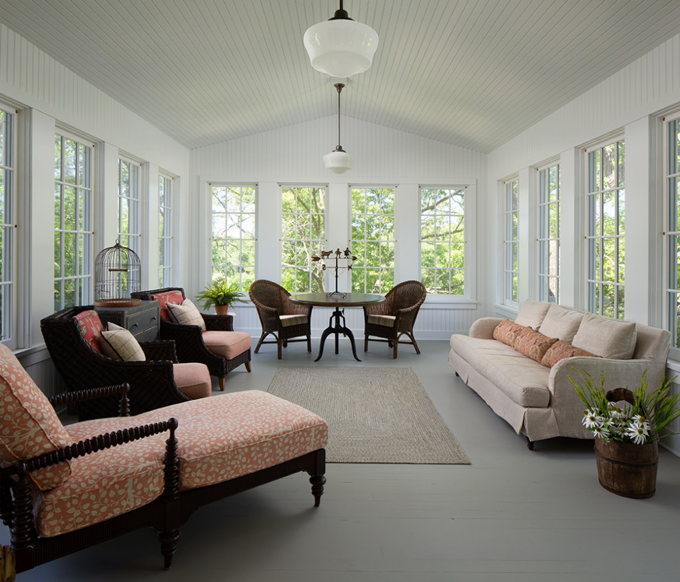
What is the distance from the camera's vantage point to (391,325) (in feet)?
20.7

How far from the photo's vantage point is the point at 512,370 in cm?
373

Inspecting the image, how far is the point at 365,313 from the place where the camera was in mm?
6797

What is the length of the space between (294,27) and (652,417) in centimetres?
417

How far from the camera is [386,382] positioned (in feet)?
16.5

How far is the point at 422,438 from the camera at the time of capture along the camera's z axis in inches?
139

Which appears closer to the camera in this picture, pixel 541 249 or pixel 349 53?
pixel 349 53

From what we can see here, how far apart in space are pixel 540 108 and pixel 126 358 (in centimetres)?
464

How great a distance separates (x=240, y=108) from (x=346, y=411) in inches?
165

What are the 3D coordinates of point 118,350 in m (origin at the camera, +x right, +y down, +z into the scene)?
(-1.50, 0.40, 3.39)

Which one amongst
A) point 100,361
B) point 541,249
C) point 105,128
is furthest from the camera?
point 541,249

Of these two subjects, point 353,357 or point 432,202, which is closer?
point 353,357

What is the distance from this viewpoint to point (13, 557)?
1668 millimetres

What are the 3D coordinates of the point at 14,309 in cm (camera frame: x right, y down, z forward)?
(-240, 14, 370)

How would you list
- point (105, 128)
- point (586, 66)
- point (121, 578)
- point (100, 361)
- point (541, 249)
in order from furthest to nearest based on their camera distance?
point (541, 249) → point (105, 128) → point (586, 66) → point (100, 361) → point (121, 578)

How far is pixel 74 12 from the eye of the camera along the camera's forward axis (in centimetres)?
339

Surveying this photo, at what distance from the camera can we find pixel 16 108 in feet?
12.0

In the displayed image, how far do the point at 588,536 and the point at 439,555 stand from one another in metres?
0.72

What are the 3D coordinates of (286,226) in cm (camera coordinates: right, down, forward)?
(-84, -101, 777)

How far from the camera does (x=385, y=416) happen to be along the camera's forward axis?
3.99 metres

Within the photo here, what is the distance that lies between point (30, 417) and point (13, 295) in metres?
2.41

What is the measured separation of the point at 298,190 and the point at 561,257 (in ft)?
13.5

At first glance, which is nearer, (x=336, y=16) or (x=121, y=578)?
(x=121, y=578)
